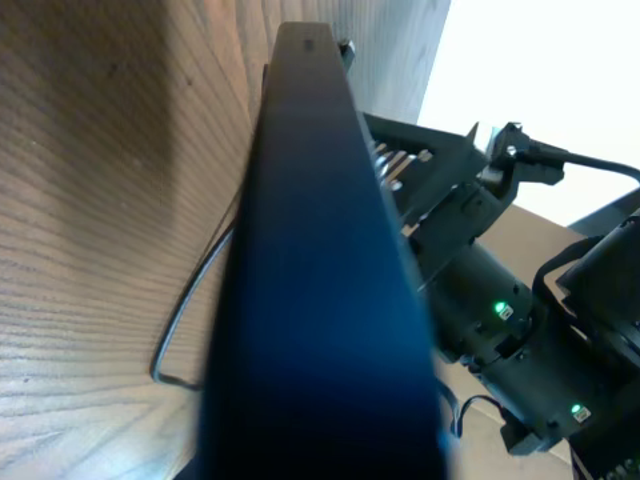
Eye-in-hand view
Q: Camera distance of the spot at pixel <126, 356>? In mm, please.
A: Approx. 231 mm
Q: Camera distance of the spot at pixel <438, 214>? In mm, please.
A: Approx. 221 mm
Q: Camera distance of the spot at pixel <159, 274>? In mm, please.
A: Approx. 219 mm
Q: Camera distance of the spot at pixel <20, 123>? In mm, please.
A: Approx. 106 mm
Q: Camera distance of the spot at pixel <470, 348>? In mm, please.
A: Approx. 231 mm
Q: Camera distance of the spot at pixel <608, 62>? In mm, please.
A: Approx. 518 mm
